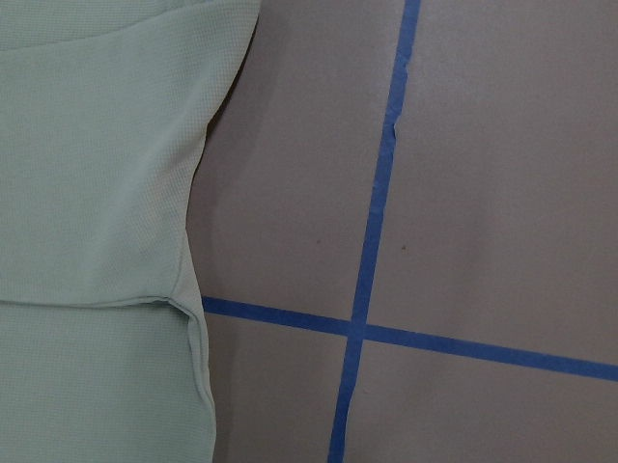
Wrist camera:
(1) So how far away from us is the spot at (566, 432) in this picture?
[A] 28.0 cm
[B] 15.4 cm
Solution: [A] 28.0 cm
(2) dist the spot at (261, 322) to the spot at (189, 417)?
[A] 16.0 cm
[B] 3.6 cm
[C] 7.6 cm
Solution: [C] 7.6 cm
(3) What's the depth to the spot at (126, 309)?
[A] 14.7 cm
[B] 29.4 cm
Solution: [B] 29.4 cm
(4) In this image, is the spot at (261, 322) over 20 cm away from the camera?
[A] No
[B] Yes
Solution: [B] Yes
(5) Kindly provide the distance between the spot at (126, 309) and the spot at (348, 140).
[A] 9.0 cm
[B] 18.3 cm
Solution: [B] 18.3 cm
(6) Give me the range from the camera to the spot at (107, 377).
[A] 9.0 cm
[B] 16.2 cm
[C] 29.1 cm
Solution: [C] 29.1 cm
